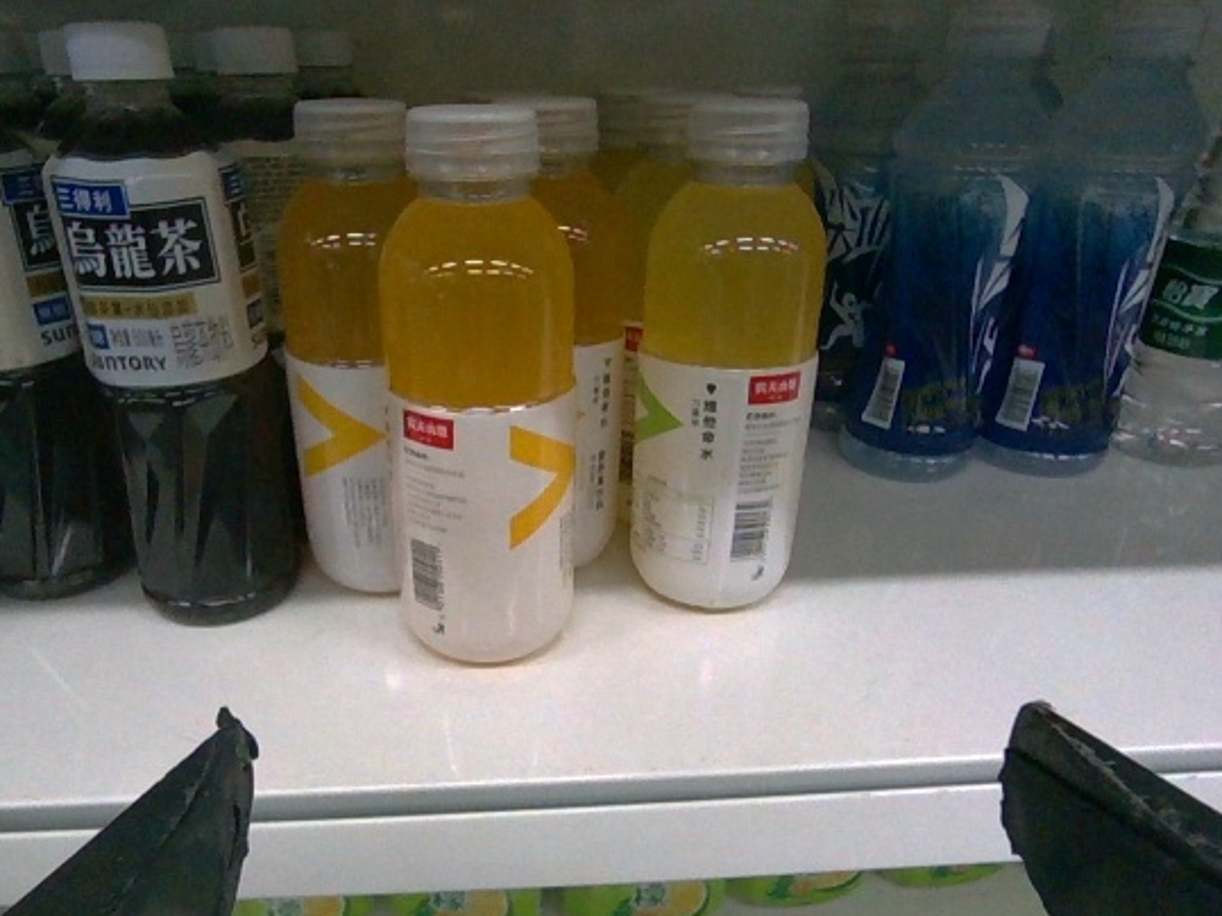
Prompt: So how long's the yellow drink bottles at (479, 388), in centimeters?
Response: 18.2 centimetres

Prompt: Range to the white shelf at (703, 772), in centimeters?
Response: 29.0 centimetres

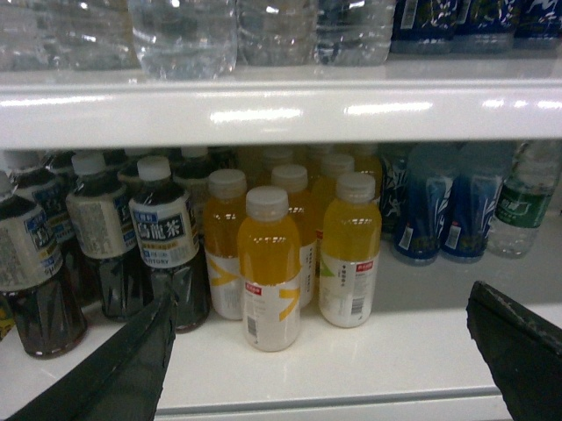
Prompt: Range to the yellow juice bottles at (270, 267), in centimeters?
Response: 33.8 centimetres

